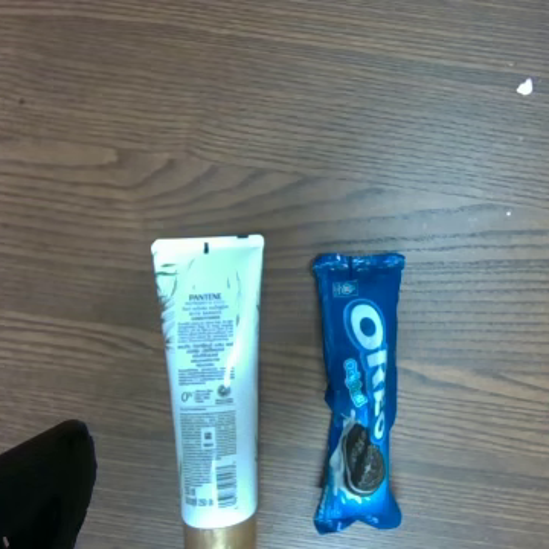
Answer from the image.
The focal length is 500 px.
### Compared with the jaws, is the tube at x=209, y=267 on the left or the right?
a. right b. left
b

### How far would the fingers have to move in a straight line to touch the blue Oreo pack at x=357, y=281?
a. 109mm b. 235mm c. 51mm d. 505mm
b

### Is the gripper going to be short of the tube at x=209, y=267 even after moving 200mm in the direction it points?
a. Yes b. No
a

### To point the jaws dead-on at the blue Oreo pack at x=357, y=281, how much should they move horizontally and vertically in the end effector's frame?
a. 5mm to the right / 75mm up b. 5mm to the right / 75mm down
b

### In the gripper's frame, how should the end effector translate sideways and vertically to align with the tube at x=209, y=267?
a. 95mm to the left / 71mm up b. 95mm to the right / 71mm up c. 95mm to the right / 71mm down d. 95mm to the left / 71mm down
d

